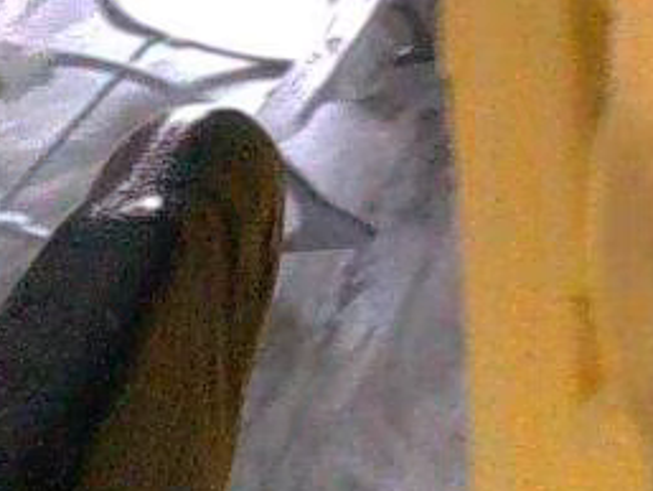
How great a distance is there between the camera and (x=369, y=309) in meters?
1.096

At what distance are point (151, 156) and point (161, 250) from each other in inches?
0.58

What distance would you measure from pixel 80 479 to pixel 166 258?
0.016m

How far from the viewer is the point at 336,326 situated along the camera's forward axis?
3.578 feet

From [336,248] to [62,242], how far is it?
3.430 ft

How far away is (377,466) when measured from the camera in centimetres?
96.3

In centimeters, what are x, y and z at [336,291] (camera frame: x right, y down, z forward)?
(1.3, 4.7, 112.6)

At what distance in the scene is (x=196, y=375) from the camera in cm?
8.2

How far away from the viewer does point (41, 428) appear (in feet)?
0.215

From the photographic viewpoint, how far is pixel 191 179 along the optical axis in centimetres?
8.5

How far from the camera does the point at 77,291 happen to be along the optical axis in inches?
2.90

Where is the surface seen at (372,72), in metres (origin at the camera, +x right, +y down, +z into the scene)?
(0.053, -0.202, 1.200)

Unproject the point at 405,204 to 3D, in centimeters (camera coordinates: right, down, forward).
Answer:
(9.1, -4.7, 119.9)

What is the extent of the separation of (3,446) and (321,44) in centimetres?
110.8

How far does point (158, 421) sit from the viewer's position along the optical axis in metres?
0.075

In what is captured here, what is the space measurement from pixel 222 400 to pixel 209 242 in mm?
14

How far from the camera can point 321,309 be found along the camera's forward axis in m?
1.113
